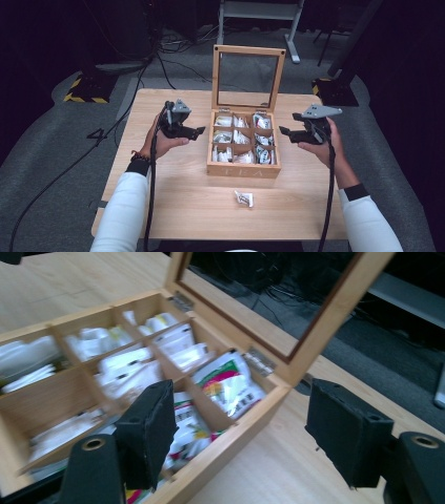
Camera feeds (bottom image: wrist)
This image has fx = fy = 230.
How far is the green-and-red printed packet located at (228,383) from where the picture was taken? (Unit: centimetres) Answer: roughly 25.2 centimetres
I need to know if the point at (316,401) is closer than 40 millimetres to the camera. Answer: nope
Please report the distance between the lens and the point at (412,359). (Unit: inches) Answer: roughly 64.1 inches
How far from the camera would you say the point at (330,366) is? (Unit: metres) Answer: roughly 0.394 metres
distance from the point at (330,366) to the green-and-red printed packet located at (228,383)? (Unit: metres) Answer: roughly 0.231 metres
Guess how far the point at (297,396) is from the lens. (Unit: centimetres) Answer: roughly 33.5 centimetres
